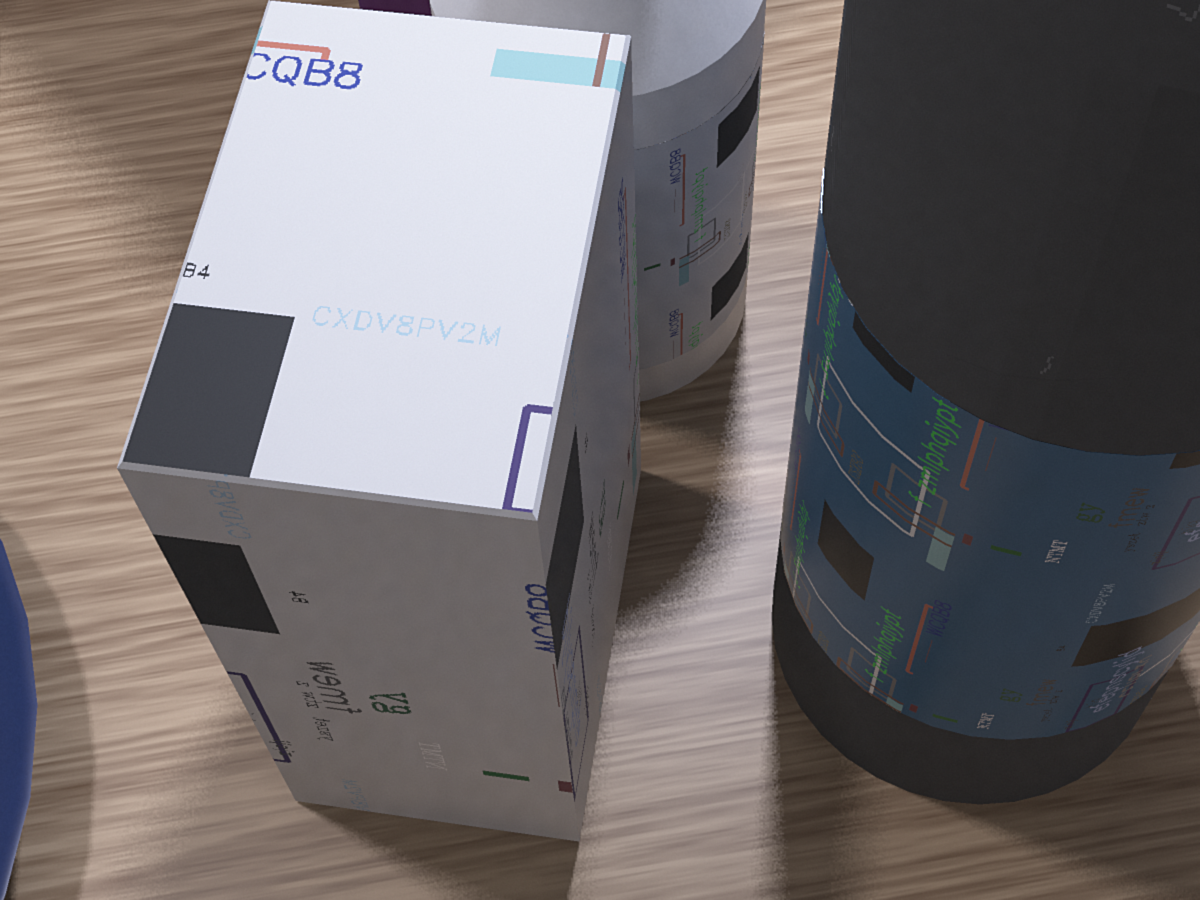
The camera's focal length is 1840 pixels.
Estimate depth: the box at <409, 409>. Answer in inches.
roughly 11 inches
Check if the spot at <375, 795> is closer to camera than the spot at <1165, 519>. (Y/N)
N
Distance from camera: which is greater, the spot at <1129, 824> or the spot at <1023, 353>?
the spot at <1129, 824>
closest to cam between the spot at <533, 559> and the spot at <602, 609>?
the spot at <533, 559>
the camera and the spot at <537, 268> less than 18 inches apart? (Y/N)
Y
